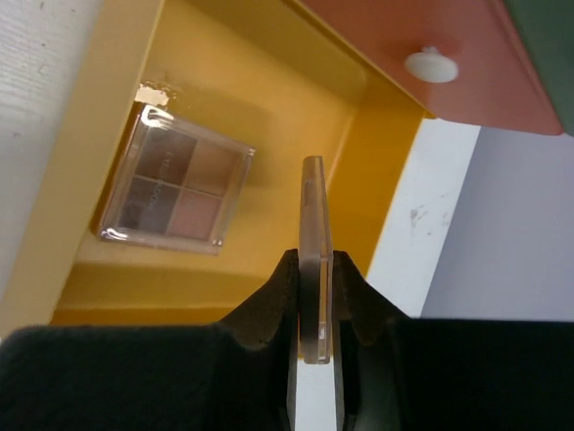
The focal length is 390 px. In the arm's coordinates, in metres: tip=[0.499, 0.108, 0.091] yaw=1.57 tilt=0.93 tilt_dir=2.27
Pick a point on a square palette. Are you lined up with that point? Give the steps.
Square palette: at (181, 171)
Spot straight below the gripper: (192, 208)
Error right in the image ≈ -0.004 m
Error up in the image ≈ 0.021 m
Image right, in the arm's axes = (cos(yaw), sin(yaw)) = (cos(1.57), sin(1.57)) = (0.001, 1.000)
Image up, in the arm's axes = (-sin(yaw), cos(yaw)) = (-1.000, 0.001)
Move = error right * image right + error up * image up = -0.004 * (0.001, 1.000) + 0.021 * (-1.000, 0.001) = (-0.021, -0.004) m
Target = tip + move = (0.499, 0.108) + (-0.021, -0.004) = (0.478, 0.104) m
Length of the move = sqrt((-0.021)^2 + (-0.004)^2) = 0.021 m
Lined up (within 0.02 m)? 0.021 >= 0.02, so no
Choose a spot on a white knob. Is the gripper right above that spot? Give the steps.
White knob: at (427, 66)
Spot straight below the gripper: (192, 208)
Error right in the image ≈ 0.051 m
Error up in the image ≈ 0.071 m
Image right, in the arm's axes = (cos(yaw), sin(yaw)) = (cos(1.57), sin(1.57)) = (0.001, 1.000)
Image up, in the arm's axes = (-sin(yaw), cos(yaw)) = (-1.000, 0.001)
Move = error right * image right + error up * image up = 0.051 * (0.001, 1.000) + 0.071 * (-1.000, 0.001) = (-0.071, 0.051) m
Target = tip + move = (0.499, 0.108) + (-0.071, 0.051) = (0.428, 0.159) m
Length of the move = sqrt((-0.071)^2 + 0.051^2) = 0.087 m
Lined up (within 0.02 m)? 0.087 >= 0.02, so no
